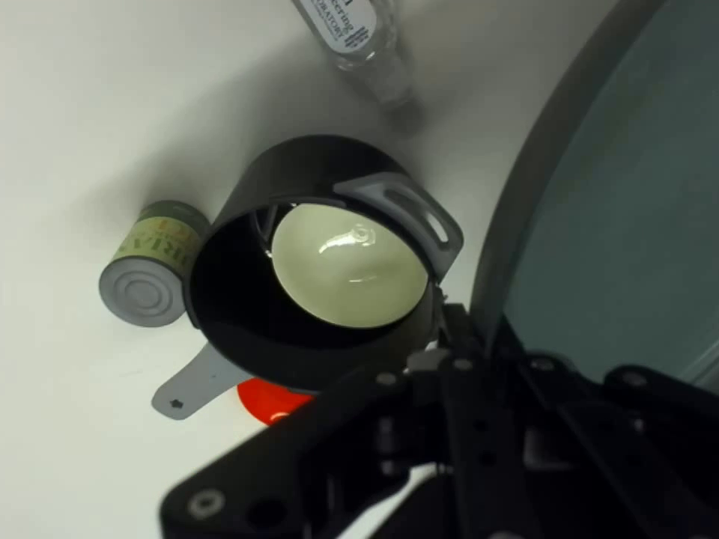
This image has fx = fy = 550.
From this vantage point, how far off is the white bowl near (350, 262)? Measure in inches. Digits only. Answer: 12.0
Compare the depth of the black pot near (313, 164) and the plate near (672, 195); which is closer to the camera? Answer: plate
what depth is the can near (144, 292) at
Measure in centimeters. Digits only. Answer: 27.2
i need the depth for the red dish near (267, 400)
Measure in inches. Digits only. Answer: 15.1
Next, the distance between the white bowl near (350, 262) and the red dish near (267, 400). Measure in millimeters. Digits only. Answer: 137
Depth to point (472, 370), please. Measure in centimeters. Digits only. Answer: 12.4
